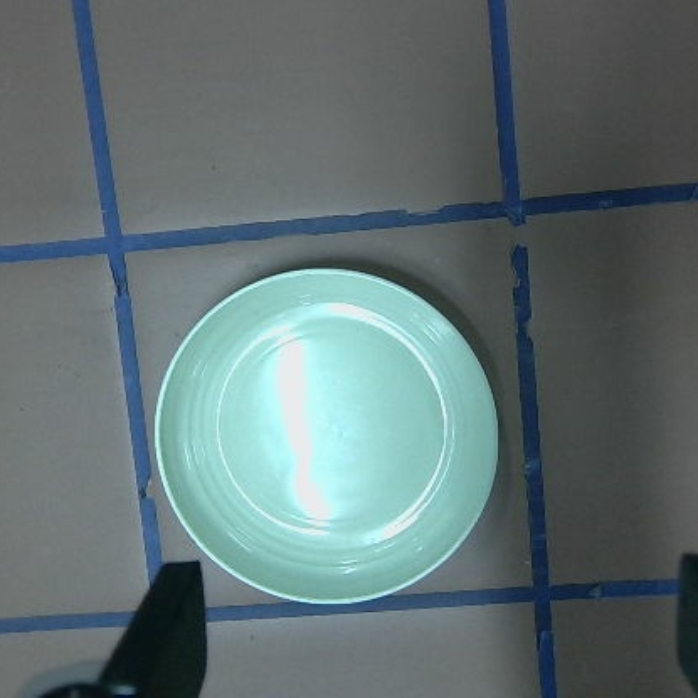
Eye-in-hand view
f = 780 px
Operator: Forward distance along the gripper's axis, fingertips to the green plate near 328,436 (centimeters)?
Robot: 31.8
Operator: By how much, and which way, is the green plate near 328,436 off to the side of the gripper (centimeters)? Count right as positive.
Robot: -4.1
